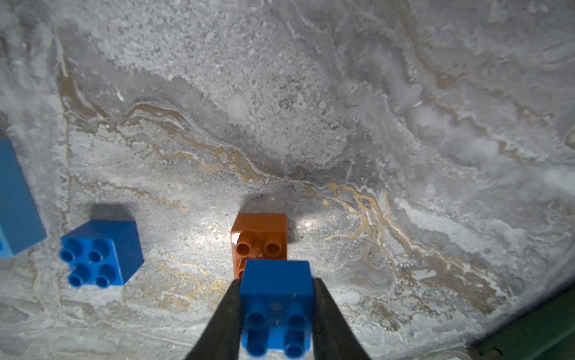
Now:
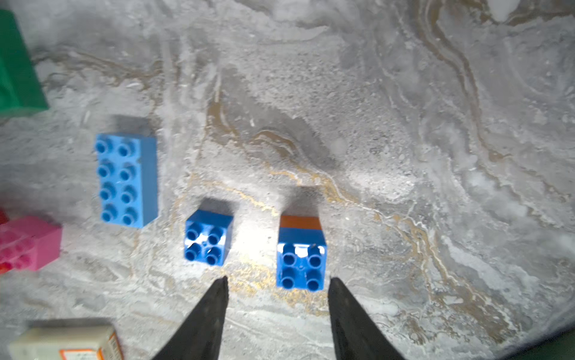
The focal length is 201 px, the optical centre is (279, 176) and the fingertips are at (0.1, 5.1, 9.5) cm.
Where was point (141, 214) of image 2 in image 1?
[6, 241]
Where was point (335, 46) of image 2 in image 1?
out of view
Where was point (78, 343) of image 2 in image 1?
out of view
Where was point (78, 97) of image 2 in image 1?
out of view
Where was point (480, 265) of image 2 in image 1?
[450, 226]
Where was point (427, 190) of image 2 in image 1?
[365, 144]
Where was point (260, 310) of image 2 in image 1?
[200, 323]
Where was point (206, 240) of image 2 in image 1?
[88, 258]
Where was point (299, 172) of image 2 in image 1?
[198, 150]
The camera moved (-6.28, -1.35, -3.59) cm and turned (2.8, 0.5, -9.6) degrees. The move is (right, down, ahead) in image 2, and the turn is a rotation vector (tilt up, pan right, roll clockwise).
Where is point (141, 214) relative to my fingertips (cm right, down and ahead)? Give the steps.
Match in image 1: (6, 241)
Lens distortion: small
Corrected for the turn = (6, 241) rotated by (-2.8, -0.5, 9.6) degrees = (-10, 205)
Disparity in x = -10 - 141 = -151 px
Pixels from centre = -10 - 279 = -289 px
Depth = (focal length * move right - pixels from centre * move ahead) / disparity = (201 * (-6.28) - (-289) * (-3.59)) / (-151) = (-1262.28 - 1037.51) / (-151) = -2299.79 / (-151) = 15.2 cm
Right of the camera ~ -10.4 cm
Down from the camera ~ 2.7 cm
From the fingertips = (right, down, depth) - fingertips = (-10.4, 2.7, 15.2) - (0.1, 5.1, 9.5) = (-10.5, -2.4, 5.7) cm
Is that point where the fingertips would close? no
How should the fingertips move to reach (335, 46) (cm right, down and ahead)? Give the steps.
Match in image 1: out of view, so can't triangulate
Depth ~ 13.7 cm
Right of the camera ~ 3.9 cm
Down from the camera ~ -8.2 cm
From the fingertips = (right, down, depth) - fingertips = (3.9, -8.2, 13.7) - (0.1, 5.1, 9.5) = (3.8, -13.3, 4.2) cm
Is that point where the fingertips would close? no
